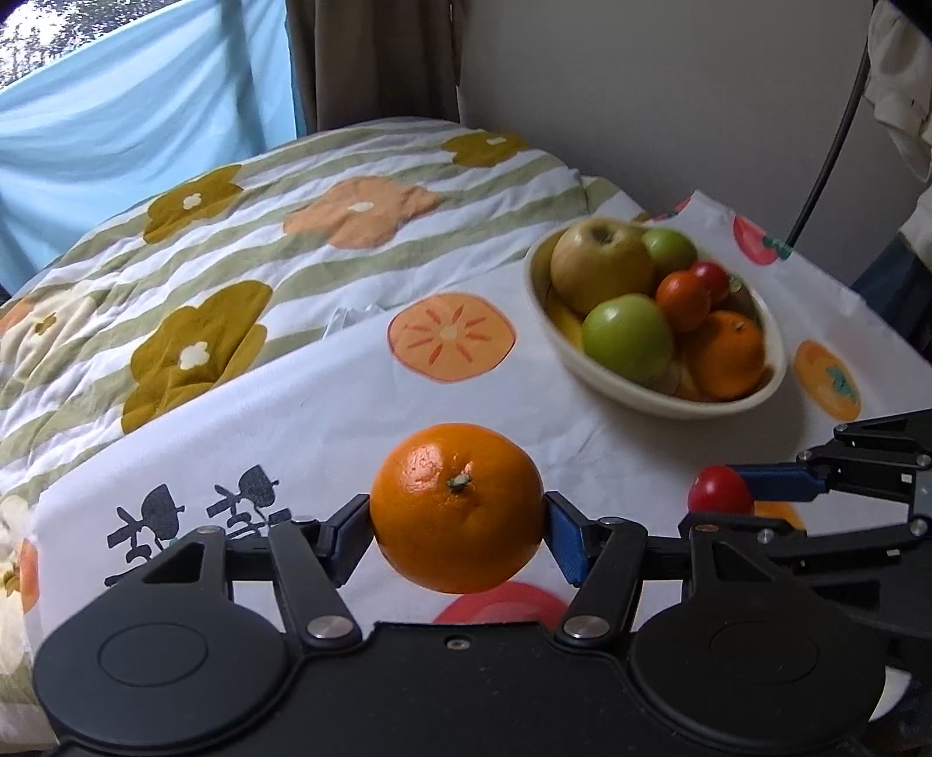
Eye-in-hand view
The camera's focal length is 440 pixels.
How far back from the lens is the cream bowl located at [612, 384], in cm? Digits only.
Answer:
22.7
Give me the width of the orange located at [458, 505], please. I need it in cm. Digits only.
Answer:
5.4
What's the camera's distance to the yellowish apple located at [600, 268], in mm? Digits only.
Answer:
258
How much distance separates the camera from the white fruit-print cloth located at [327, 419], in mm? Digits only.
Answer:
250
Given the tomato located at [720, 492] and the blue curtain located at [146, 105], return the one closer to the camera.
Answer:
tomato
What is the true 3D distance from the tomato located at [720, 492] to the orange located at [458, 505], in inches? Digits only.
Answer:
4.8
